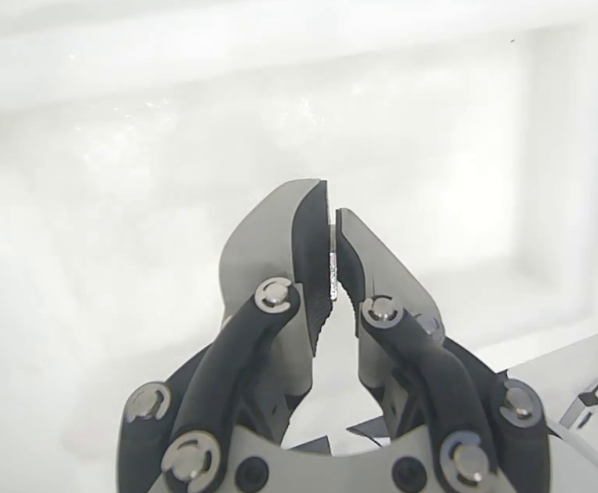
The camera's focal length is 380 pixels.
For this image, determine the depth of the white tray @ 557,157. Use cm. ~20cm
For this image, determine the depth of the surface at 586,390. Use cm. ~181cm
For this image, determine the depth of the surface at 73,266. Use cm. ~18cm
